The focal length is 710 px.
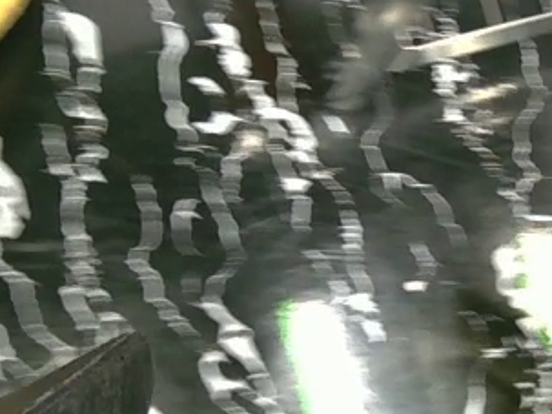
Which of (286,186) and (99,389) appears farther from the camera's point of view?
(286,186)

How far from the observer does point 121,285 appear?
35.6cm

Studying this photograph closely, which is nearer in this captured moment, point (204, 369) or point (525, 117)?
point (204, 369)

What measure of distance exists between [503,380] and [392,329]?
0.228ft

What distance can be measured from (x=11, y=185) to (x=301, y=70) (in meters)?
0.154

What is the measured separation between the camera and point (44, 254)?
1.163ft

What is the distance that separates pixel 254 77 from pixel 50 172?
11.1cm

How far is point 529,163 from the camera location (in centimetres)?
39.2

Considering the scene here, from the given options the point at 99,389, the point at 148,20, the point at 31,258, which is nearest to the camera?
the point at 99,389

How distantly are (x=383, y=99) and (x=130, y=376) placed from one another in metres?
0.281

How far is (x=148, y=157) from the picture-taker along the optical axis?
14.47 inches

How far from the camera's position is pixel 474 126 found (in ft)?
1.284

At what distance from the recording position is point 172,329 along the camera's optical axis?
35.6 cm

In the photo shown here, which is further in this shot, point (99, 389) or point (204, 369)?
point (204, 369)

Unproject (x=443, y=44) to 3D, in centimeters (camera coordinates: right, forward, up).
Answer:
(9.4, 39.6, 9.1)

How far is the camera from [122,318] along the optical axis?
13.93 inches

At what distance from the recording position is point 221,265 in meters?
0.363

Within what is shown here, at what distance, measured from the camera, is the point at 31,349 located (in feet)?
1.138

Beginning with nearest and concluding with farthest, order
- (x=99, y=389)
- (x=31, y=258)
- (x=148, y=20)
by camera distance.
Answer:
(x=99, y=389), (x=31, y=258), (x=148, y=20)

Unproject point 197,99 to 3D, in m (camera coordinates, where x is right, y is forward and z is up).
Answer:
(-0.039, 0.375, 0.054)

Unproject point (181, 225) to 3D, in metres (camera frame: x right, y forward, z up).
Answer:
(-0.046, 0.364, -0.010)

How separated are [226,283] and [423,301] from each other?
0.104 metres

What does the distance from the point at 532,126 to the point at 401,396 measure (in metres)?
0.170
